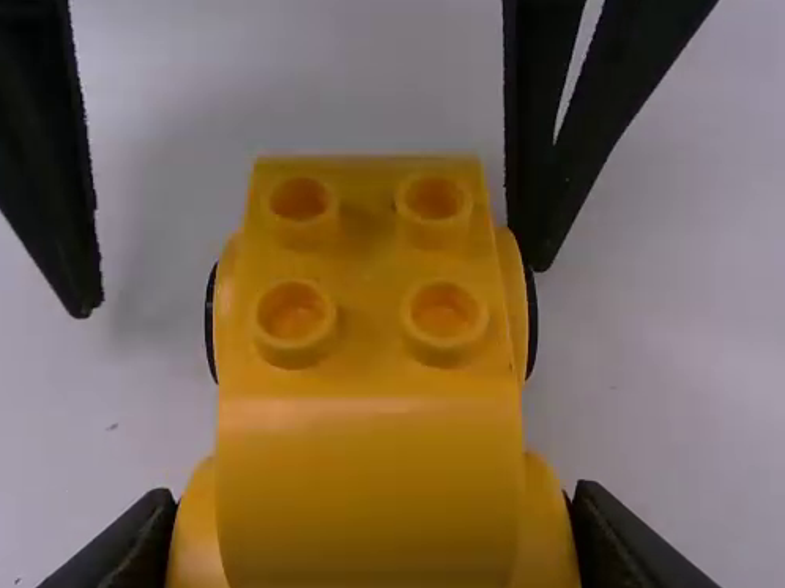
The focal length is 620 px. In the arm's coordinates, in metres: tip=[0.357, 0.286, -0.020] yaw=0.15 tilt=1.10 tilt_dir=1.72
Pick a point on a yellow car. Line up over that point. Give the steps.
Yellow car: pixel (366, 464)
Where the gripper would land: (376, 523)
Gap right in the picture ≈ 0.000 m
Gap up in the picture ≈ -0.003 m
Picture right, in the arm's axes = (cos(yaw), sin(yaw)) = (cos(0.15), sin(0.15)) = (0.989, 0.149)
Picture up, in the arm's axes = (-sin(yaw), cos(yaw)) = (-0.149, 0.989)
Move = gap right × picture right + gap up × picture up = 0.000 × (0.989, 0.149) + (-0.003) × (-0.149, 0.989) = (0.000, -0.003) m
Target = tip + move = (0.357, 0.286) + (0.000, -0.003) = (0.357, 0.283) m
Length of the move = √(0.000² + (-0.003)²) = 0.003 m
Lined up before moving (within 0.02 m)? 0.003 < 0.02, so yes
